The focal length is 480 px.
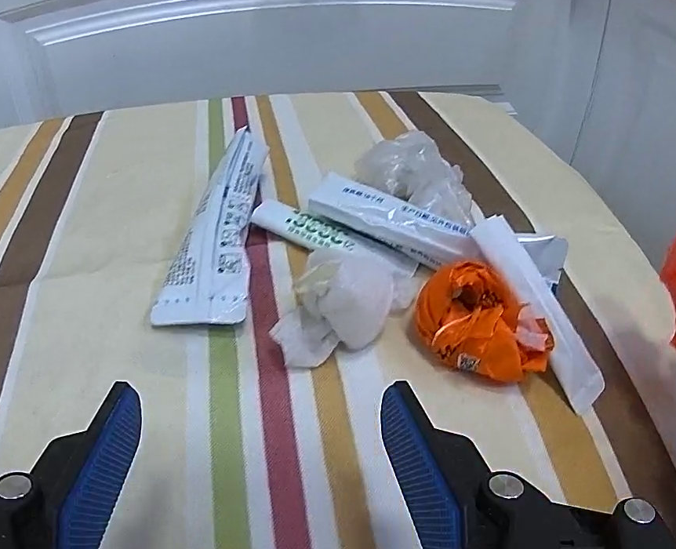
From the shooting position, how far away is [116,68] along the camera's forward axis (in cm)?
44.1

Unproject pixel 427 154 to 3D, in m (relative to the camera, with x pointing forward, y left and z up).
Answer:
(0.265, -0.051, 0.067)

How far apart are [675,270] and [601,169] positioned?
0.58m

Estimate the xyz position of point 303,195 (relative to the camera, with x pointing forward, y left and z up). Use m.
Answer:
(0.285, 0.020, 0.047)

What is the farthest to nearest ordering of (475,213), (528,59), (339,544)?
(528,59) > (475,213) > (339,544)

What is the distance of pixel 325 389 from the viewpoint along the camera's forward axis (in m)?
0.19

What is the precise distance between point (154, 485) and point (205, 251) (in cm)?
10.7

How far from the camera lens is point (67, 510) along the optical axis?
6.6cm

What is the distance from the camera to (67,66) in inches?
16.50

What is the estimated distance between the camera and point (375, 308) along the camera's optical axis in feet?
0.61

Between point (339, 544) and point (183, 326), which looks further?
point (183, 326)

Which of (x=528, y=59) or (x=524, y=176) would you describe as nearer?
(x=524, y=176)

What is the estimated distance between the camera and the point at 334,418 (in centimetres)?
17.8

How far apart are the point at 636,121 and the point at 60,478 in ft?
2.35

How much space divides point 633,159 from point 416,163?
507 millimetres

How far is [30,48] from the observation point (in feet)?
1.27

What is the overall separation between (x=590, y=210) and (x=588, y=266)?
6.5cm

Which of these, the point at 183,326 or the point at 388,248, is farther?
the point at 388,248

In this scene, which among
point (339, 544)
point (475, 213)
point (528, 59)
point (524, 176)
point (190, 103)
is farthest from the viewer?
point (528, 59)

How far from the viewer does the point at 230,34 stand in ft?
1.52

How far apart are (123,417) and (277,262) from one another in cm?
14.5

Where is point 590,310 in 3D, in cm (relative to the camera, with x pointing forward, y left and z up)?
(22.7, -13.3, -1.9)

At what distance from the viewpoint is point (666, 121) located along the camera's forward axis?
50.4 cm
